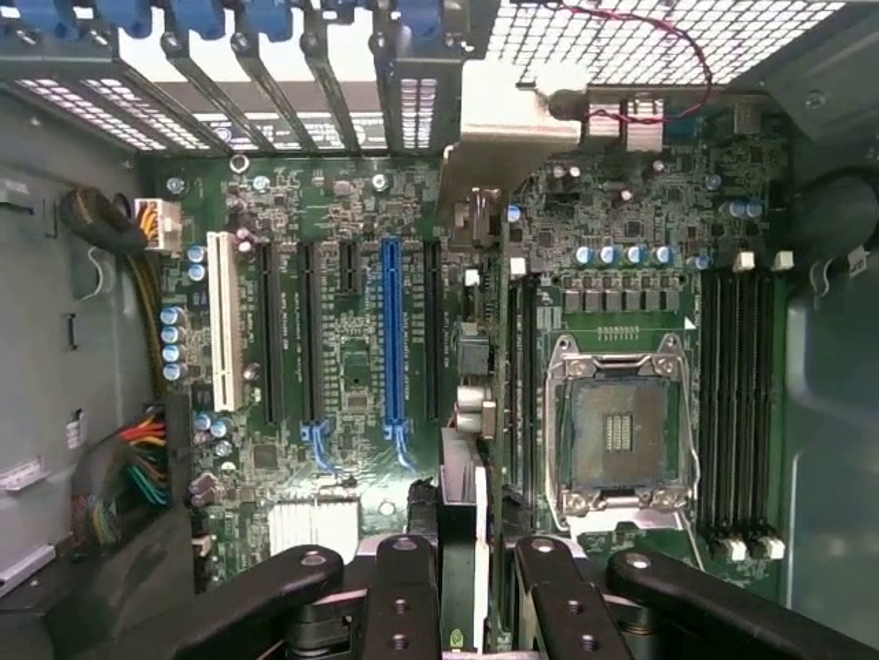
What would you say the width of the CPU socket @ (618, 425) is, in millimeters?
78 millimeters
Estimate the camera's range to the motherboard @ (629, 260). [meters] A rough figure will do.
0.27 meters
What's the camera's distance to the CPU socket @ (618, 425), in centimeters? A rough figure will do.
28 centimeters
